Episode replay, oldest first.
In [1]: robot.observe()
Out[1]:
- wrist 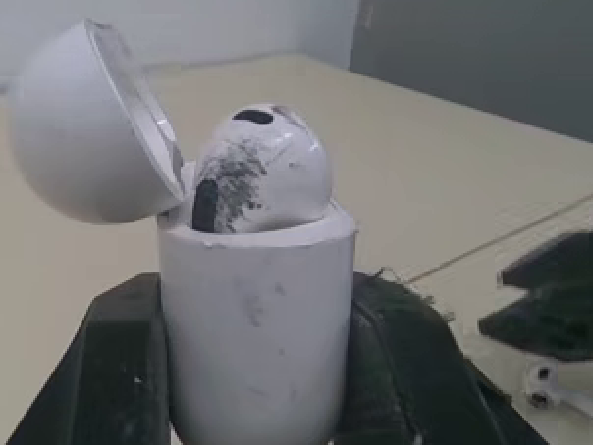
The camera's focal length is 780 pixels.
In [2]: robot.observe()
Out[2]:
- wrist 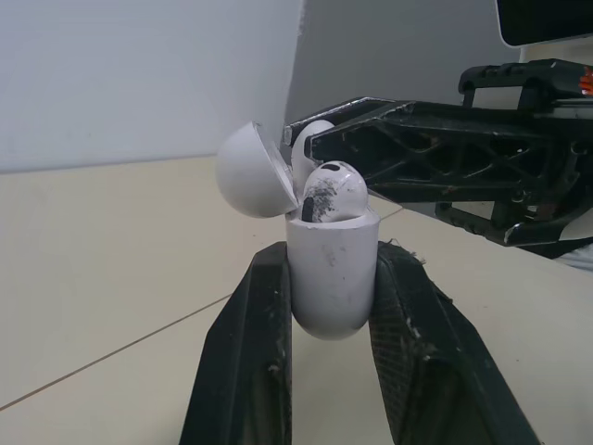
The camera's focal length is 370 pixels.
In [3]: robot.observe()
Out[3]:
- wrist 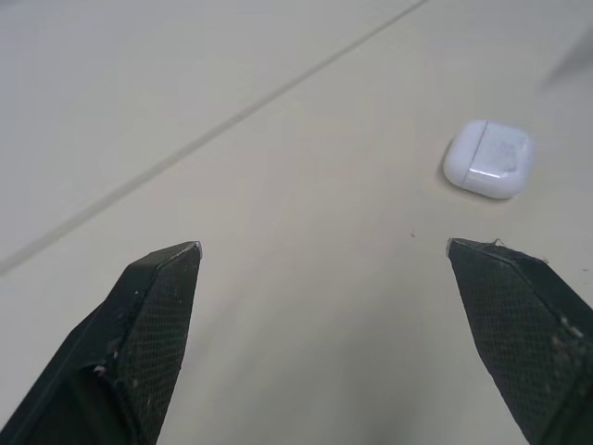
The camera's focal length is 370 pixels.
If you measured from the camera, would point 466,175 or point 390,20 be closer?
point 466,175
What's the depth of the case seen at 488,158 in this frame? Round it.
0.20 m
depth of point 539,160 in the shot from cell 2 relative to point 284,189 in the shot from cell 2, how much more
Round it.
0.03 m
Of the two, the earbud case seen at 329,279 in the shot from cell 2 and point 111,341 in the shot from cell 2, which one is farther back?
point 111,341 in the shot from cell 2
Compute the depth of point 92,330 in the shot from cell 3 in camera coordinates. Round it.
0.06 m
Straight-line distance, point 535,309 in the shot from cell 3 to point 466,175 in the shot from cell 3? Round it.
0.16 m
